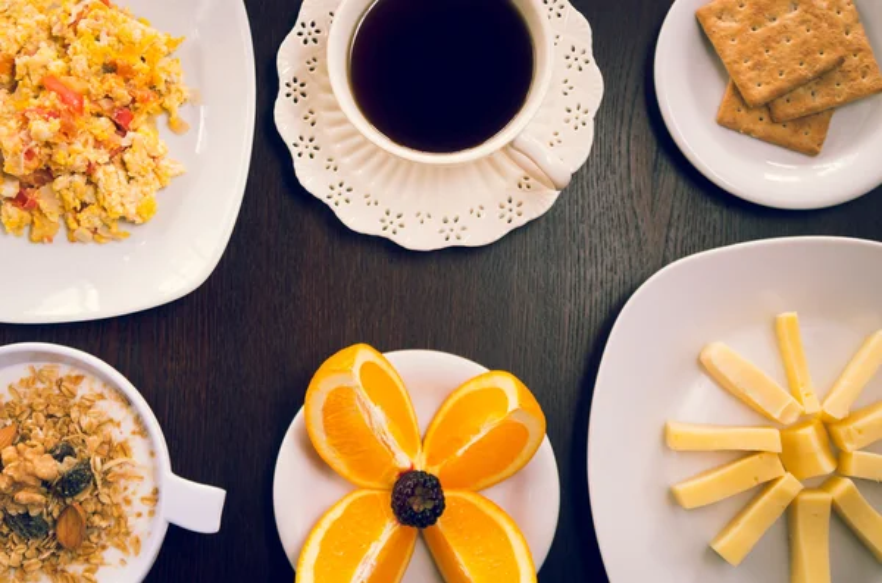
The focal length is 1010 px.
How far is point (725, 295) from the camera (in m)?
0.487
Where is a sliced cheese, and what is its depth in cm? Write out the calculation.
Position in the image: (721, 438)
Endpoints: (665, 435), (779, 441)
Span in the image = sqrt((779 - 665)^2 + (441 - 435)^2) = 114 px
Actual span: about 5.5 cm
Distance = focal length * actual span / span in the image = 1010 * 5.5 / 114 = 48.7 cm
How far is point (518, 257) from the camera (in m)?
0.500
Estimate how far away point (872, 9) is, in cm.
49.2
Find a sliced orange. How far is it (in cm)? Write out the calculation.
Position in the image: (362, 417)
Endpoints: (340, 351), (387, 486)
Span in the image = sqrt((387 - 340)^2 + (486 - 351)^2) = 143 px
Actual span: about 6.4 cm
Distance = focal length * actual span / span in the image = 1010 * 6.4 / 143 = 45.2 cm
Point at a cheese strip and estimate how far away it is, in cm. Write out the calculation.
Position in the image: (726, 480)
Endpoints: (675, 498), (779, 461)
Span in the image = sqrt((779 - 675)^2 + (498 - 461)^2) = 110 px
Actual span: about 5.3 cm
Distance = focal length * actual span / span in the image = 1010 * 5.3 / 110 = 48.7 cm
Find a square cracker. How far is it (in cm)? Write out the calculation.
Position in the image: (771, 129)
Endpoints: (721, 109), (825, 138)
Span in the image = sqrt((825 - 721)^2 + (138 - 109)^2) = 108 px
Actual span: about 5.3 cm
Distance = focal length * actual span / span in the image = 1010 * 5.3 / 108 = 49.6 cm
